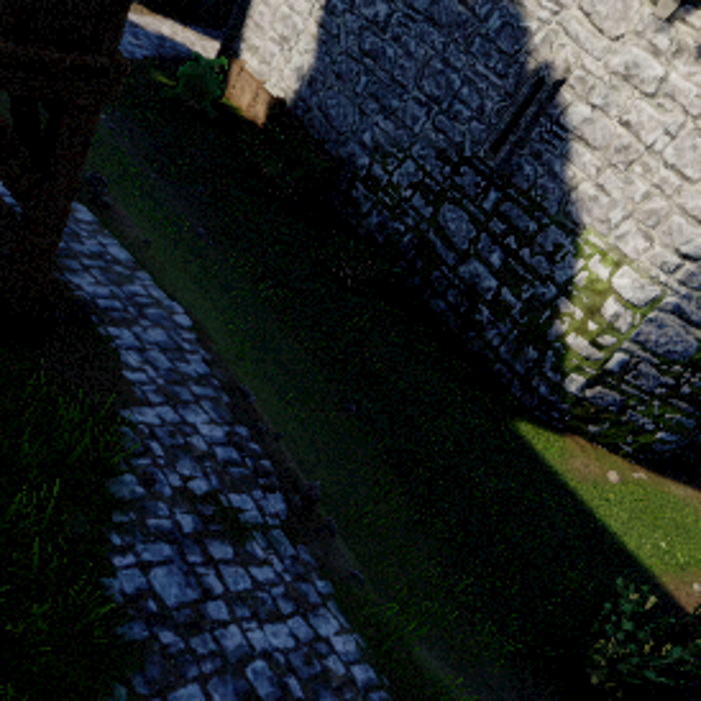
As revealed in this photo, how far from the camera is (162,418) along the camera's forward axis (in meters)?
8.74

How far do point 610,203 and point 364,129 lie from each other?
6.89 meters

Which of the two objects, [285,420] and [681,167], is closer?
[285,420]

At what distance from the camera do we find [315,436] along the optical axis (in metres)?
13.8

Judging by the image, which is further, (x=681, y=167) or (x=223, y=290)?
(x=681, y=167)

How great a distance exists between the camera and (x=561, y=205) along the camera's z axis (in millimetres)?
19844

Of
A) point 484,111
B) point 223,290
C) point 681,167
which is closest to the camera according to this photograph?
point 223,290

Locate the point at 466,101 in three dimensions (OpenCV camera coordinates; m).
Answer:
(2.36, -5.50, 21.23)

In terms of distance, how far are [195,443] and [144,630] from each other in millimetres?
2701

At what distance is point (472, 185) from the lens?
21208 millimetres

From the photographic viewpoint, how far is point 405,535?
1363 cm

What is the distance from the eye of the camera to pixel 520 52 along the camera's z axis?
66.8 ft

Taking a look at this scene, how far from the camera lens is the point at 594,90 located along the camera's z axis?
19.3 meters

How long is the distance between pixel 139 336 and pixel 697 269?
1241 cm

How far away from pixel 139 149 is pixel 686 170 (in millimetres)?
11600

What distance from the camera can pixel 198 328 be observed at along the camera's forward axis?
1109 centimetres

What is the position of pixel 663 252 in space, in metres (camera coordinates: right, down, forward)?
(5.87, -1.70, 18.53)

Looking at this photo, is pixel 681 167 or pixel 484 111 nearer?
pixel 681 167

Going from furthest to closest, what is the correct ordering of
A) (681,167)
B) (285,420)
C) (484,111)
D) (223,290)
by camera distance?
(484,111), (681,167), (223,290), (285,420)

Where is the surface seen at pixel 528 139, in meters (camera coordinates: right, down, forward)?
(3.57, -4.36, 20.29)

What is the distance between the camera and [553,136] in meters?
19.9

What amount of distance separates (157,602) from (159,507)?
111 centimetres

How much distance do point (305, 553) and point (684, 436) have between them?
1465 centimetres
